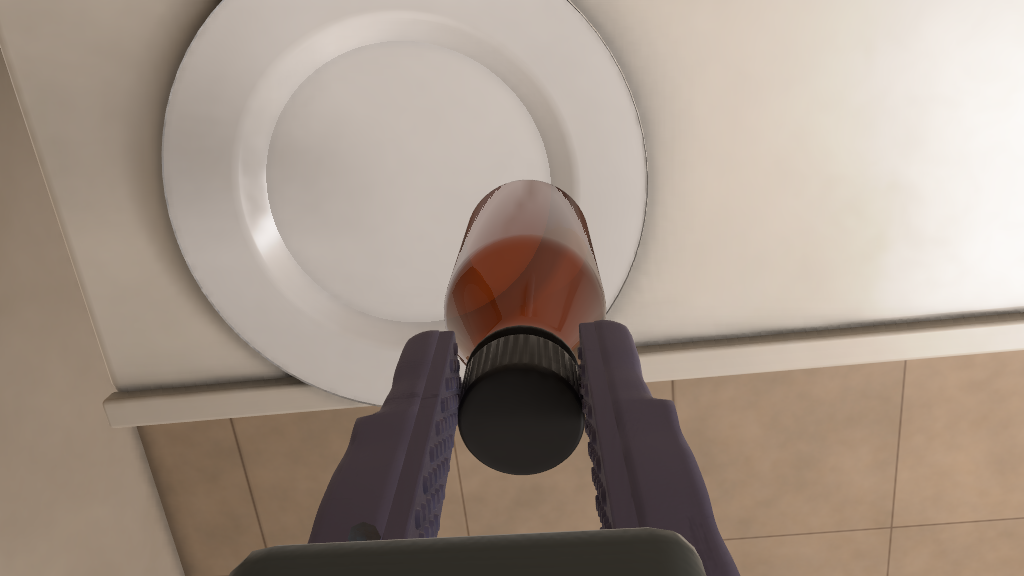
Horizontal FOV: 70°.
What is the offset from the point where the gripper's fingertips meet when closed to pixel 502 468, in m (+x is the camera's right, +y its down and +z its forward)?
(-0.004, 0.024, -0.006)

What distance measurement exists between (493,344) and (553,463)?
0.03m

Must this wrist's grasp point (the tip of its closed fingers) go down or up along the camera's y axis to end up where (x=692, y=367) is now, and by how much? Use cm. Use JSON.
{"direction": "down", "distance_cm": 3.1}

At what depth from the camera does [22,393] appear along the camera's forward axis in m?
1.21

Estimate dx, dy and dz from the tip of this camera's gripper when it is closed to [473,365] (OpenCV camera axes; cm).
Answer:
(-1.0, 0.1, -0.3)

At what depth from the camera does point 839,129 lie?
0.39 metres

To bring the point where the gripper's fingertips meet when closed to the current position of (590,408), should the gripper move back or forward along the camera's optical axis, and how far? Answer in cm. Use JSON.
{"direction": "back", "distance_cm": 3.5}

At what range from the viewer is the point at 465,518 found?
5.169 feet

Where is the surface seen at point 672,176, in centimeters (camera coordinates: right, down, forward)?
(8.9, -6.2, 40.5)

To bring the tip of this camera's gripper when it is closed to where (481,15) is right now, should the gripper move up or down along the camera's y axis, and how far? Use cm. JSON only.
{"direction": "up", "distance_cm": 15.1}

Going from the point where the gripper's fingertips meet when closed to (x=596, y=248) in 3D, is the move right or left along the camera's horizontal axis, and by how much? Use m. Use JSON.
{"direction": "right", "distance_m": 0.045}

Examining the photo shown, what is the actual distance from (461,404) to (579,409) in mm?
25

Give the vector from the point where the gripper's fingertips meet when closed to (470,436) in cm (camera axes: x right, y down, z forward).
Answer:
(-1.1, 1.6, -0.8)

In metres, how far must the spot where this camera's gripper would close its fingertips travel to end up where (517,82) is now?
0.25

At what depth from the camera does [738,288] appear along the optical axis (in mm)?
427

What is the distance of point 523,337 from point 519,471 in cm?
3.0

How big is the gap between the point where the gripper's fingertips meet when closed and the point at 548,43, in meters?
0.24

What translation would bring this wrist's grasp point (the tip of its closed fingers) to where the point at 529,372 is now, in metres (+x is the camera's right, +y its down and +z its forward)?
(0.002, 0.001, -0.014)

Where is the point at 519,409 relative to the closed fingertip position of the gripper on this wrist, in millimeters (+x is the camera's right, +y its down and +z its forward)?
(0, 10, -11)

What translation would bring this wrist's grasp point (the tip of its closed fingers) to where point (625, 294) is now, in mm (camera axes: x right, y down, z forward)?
(65, -12, 262)
